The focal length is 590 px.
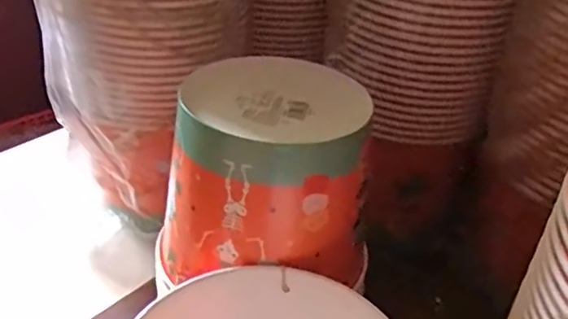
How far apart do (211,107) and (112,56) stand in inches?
4.96

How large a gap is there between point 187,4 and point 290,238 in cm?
21.4

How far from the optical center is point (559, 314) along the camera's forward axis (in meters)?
0.27

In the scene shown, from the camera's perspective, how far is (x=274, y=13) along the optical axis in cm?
58.1

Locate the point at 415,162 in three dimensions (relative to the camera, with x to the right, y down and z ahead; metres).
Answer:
(0.128, 0.003, 0.573)

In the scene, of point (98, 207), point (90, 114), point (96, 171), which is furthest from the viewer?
point (98, 207)

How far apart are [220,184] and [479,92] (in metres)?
0.26

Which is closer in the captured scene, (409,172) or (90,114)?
(90,114)

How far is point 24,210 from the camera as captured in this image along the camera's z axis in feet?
2.47

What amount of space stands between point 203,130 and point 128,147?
0.549 ft

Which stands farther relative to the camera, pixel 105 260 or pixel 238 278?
pixel 105 260

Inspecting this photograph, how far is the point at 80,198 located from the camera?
801mm

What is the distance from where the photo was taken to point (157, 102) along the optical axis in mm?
494

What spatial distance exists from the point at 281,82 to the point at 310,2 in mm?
196

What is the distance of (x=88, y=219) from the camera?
82.0 cm

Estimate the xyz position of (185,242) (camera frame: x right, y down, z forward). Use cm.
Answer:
(-6.7, 5.7, 40.0)

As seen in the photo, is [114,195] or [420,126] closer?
[420,126]

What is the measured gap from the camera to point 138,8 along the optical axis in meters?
0.46

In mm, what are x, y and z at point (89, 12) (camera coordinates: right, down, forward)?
(-150, -114, 456)

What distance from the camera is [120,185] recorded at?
1.842 feet

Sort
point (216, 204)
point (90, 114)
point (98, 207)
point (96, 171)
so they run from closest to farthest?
point (216, 204) → point (90, 114) → point (96, 171) → point (98, 207)

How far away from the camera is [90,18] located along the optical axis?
18.04 inches

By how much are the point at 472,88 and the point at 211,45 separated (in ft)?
0.74
